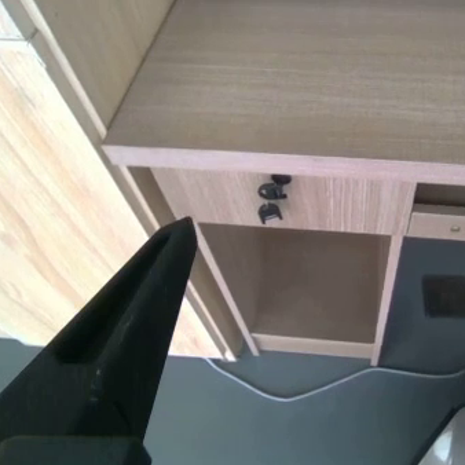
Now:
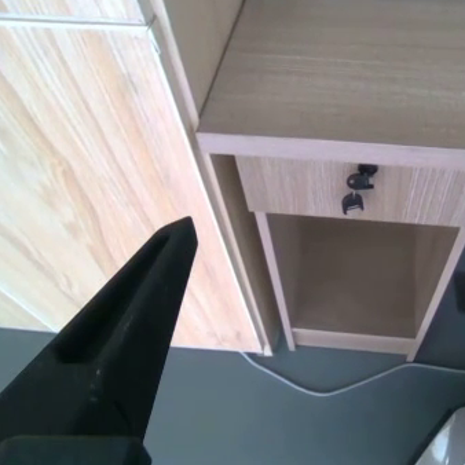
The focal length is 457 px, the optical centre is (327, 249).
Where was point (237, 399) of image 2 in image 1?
[199, 405]
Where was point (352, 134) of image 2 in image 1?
[257, 144]
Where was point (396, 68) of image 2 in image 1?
[313, 76]
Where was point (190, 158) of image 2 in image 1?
[103, 170]
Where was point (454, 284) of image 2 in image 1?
[419, 288]
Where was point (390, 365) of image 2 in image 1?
[353, 369]
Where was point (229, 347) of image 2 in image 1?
[188, 353]
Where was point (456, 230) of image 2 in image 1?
[388, 238]
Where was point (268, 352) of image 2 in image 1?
[231, 358]
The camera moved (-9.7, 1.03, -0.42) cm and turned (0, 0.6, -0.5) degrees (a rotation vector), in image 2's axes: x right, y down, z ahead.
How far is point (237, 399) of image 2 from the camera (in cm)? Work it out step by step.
In image 1: (199, 405)
Lens distortion: small
With the camera's turn undone = (199, 405) rotated by (0, -0.6, 0.5) degrees = (192, 404)
Disparity in x = 192 − 237 = -45 px
Pixels from centre = 192 − 327 = -135 px
Depth = (focal length × move right − pixels from centre × move ahead) / disparity = (457 × (-9.7) − (-135) × (-0.42)) / (-45) = (-4432.9 − 56.7) / (-45) = -4489.6 / (-45) = 99.8 cm
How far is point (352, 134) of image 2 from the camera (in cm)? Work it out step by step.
In image 1: (257, 144)
Lens distortion: small
With the camera's turn undone = (257, 144) rotated by (0, -0.6, 0.5) degrees = (253, 143)
Disparity in x = 253 − 352 = -99 px
Pixels from centre = 253 − 327 = -74 px
Depth = (focal length × move right − pixels from centre × move ahead) / disparity = (457 × (-9.7) − (-74) × (-0.42)) / (-99) = (-4432.9 − 31.08) / (-99) = -4463.98 / (-99) = 45.1 cm
